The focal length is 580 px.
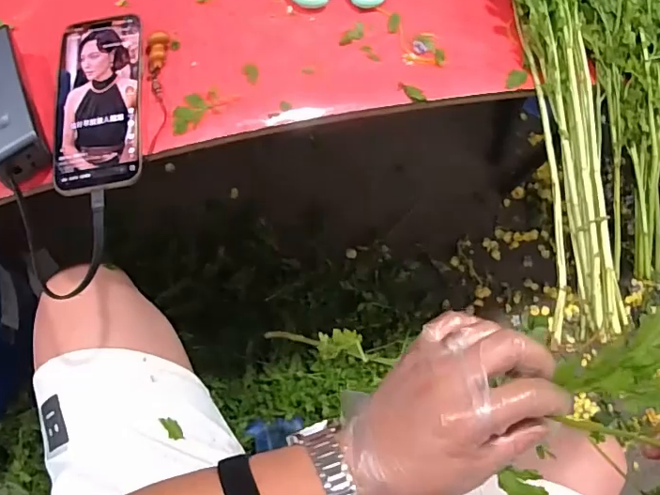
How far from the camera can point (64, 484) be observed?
464 millimetres

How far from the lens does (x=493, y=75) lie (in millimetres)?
525

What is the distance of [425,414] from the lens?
0.979 ft

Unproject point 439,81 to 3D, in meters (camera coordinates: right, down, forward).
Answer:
(0.095, -0.153, 0.511)

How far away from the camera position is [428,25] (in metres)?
0.533

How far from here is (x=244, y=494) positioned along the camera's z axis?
31.5 cm

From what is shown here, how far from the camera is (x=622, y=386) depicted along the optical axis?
288 mm

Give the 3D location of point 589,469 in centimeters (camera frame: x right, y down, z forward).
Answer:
(32.5, 28.6, 64.9)

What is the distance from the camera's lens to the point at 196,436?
53.3 cm

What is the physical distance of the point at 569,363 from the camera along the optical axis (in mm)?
315

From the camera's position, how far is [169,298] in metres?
1.085

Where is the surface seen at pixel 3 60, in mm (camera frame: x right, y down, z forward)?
(-270, -151, 395)
